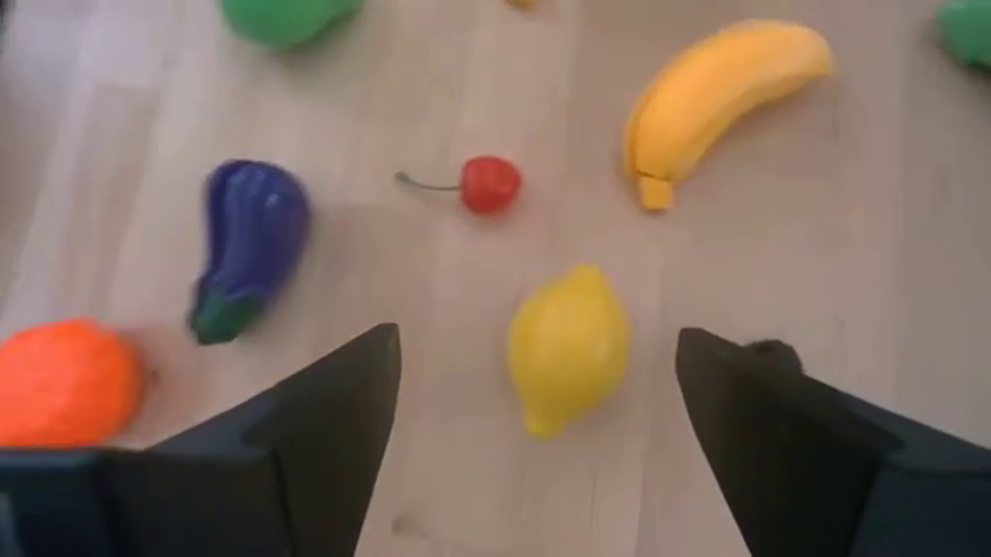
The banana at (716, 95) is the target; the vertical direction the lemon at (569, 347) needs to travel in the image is up.
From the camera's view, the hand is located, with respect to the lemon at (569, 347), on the left.
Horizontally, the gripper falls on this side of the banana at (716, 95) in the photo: left
